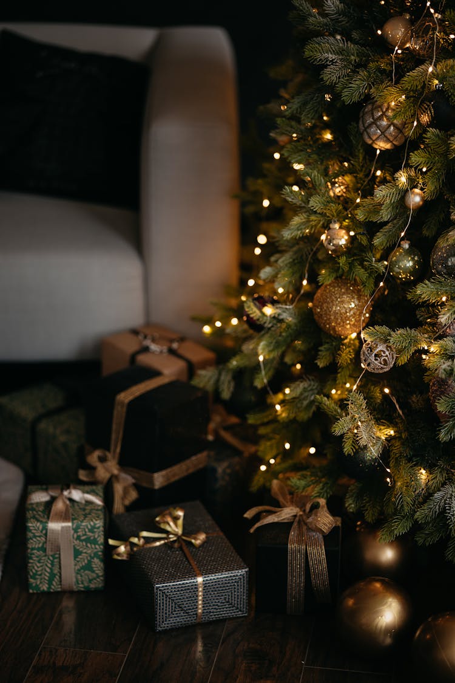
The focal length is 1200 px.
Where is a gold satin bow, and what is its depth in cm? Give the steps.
Position in the image: (301, 541)
Edge pixels: (278, 479), (302, 613)
Span in pixels = sqrt((302 - 278)^2 + (613 - 479)^2) = 136 px
Actual span ≈ 22.1 cm
Distance = focal length * actual span / span in pixels = 1200 * 22.1 / 136 = 195.0 cm
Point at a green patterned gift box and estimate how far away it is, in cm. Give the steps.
Position in the image: (65, 539)
Edge pixels: (64, 589), (67, 488)
Span in pixels = sqrt((67 - 64)^2 + (589 - 488)^2) = 101 px
Actual span ≈ 16.9 cm
Distance = focal length * actual span / span in pixels = 1200 * 16.9 / 101 = 200.8 cm
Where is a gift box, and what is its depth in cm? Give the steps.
Position in the image: (146, 436)
Edge pixels: (124, 369), (168, 502)
Span in pixels = sqrt((168 - 124)^2 + (502 - 369)^2) = 140 px
Actual span ≈ 24.9 cm
Distance = focal length * actual span / span in pixels = 1200 * 24.9 / 140 = 213.4 cm
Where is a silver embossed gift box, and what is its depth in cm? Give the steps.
Position in the image: (179, 565)
Edge pixels: (113, 516), (244, 615)
Span in pixels = sqrt((244 - 113)^2 + (615 - 516)^2) = 164 px
Actual span ≈ 26.7 cm
Distance = focal length * actual span / span in pixels = 1200 * 26.7 / 164 = 195.4 cm
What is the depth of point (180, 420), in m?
2.12
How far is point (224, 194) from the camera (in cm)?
248.5
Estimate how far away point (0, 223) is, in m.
2.55
